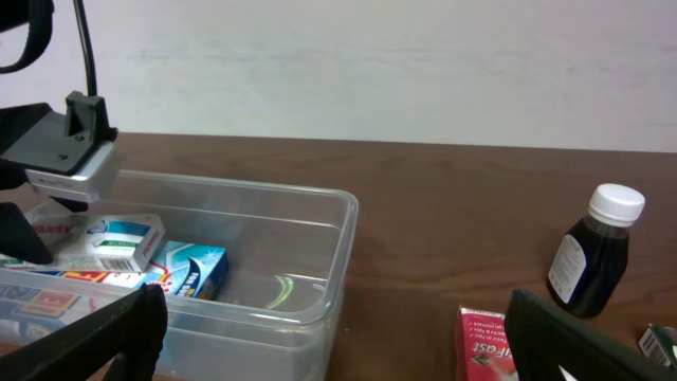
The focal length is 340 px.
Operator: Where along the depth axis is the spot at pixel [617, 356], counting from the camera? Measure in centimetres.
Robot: 6.1 cm
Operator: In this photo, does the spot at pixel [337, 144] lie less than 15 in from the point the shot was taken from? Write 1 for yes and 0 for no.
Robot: 0
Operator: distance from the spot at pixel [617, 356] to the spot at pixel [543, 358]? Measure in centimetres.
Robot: 2.3 cm
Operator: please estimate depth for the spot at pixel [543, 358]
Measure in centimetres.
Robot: 8.2 cm
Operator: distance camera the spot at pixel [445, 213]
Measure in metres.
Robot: 0.422 m
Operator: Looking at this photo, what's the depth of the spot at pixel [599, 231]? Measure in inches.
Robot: 10.1 in
